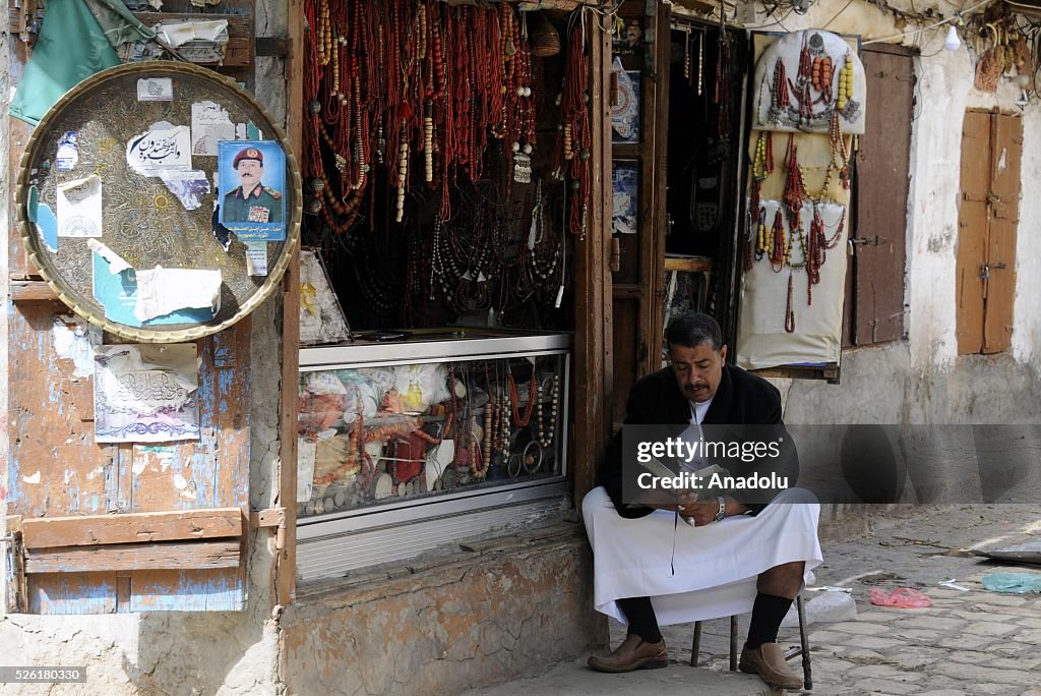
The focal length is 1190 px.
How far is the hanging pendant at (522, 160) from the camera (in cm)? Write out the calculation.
Edge pixels: (518, 142), (518, 183)
Physical span ≈ 17.2 cm
Span in the image = 183 - 142 = 41 px
Depth = focal length · physical span / span in the image = 1190 · 17.2 / 41 = 499.2 cm
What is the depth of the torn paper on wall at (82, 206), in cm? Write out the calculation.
Edge pixels: (90, 175), (89, 238)
Physical span ≈ 18.6 cm
Span in the image = √((90 - 89)² + (238 - 175)²) = 63 px
Depth = focal length · physical span / span in the image = 1190 · 18.6 / 63 = 351.3 cm
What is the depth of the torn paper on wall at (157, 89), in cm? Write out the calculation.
Edge pixels: (136, 89), (173, 89)
Physical span ≈ 10.8 cm
Span in the image = 173 - 136 = 37 px
Depth = focal length · physical span / span in the image = 1190 · 10.8 / 37 = 347.4 cm
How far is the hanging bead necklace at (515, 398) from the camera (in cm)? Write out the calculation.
Edge pixels: (512, 375), (518, 428)
Physical span ≈ 22.6 cm
Span in the image = √((518 - 512)² + (428 - 375)²) = 53 px
Depth = focal length · physical span / span in the image = 1190 · 22.6 / 53 = 507.4 cm
